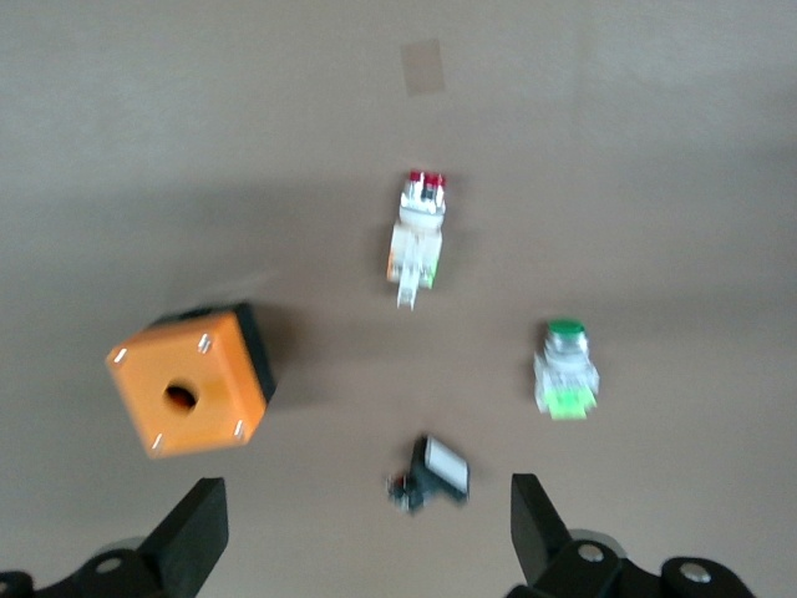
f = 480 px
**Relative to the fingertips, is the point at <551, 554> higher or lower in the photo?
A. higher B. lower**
B. lower

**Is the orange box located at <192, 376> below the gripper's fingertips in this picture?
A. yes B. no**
B. no

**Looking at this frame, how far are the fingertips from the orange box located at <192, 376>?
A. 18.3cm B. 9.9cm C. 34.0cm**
A. 18.3cm

